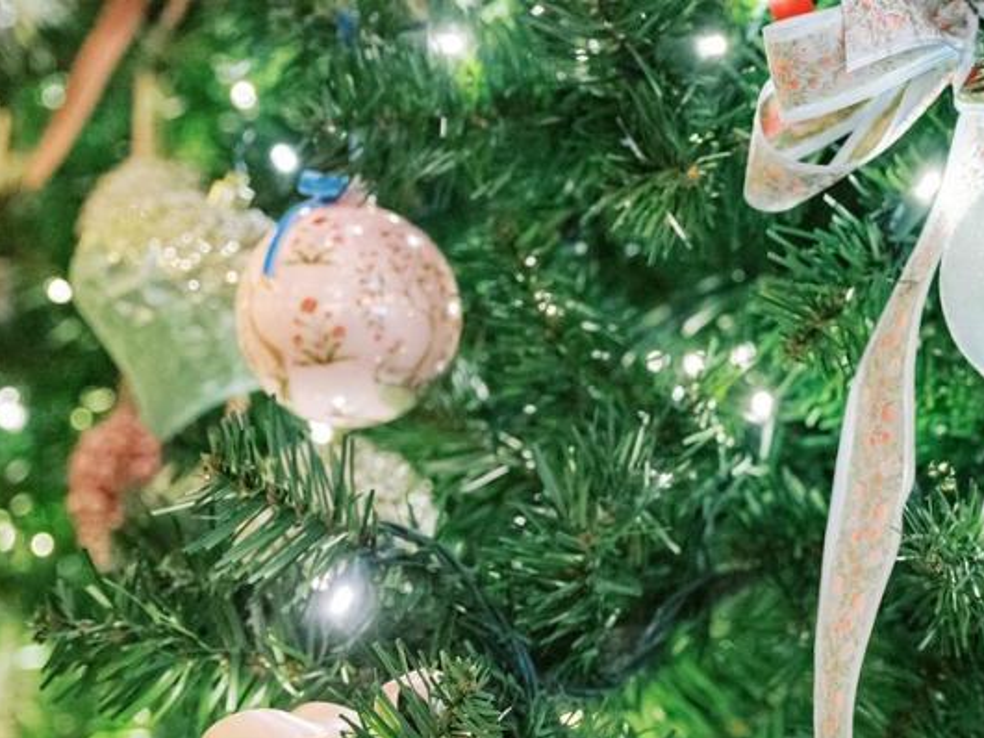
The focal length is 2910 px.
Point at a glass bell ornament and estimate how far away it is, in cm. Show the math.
Position in the image: (165, 286)
Edge pixels: (147, 158), (184, 425)
Apparent size = sqrt((184 - 147)^2 + (425 - 158)^2) = 270 px
Real size ≈ 11.0 cm
Distance from the camera = focal length * real size / apparent size = 2910 * 11.0 / 270 = 118.6 cm
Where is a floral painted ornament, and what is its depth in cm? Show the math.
Position in the image: (347, 308)
Edge pixels: (317, 175), (371, 425)
Apparent size = sqrt((371 - 317)^2 + (425 - 175)^2) = 256 px
Real size ≈ 9.1 cm
Distance from the camera = focal length * real size / apparent size = 2910 * 9.1 / 256 = 103.4 cm
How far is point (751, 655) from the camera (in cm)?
113.9
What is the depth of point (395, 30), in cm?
109.6
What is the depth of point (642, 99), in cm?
101.4
